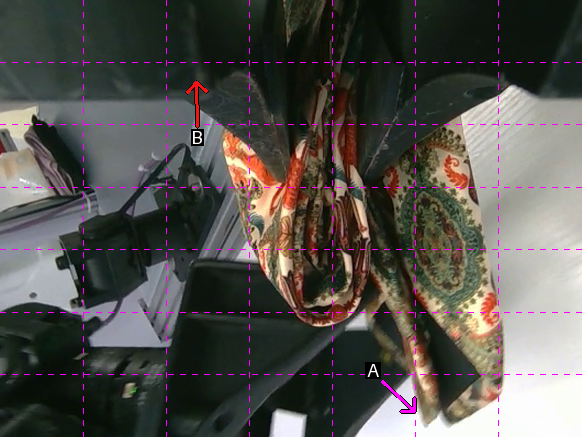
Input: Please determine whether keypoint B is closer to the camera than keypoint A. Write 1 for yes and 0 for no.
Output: 1
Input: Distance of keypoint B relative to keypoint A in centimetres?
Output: 35.9cm.
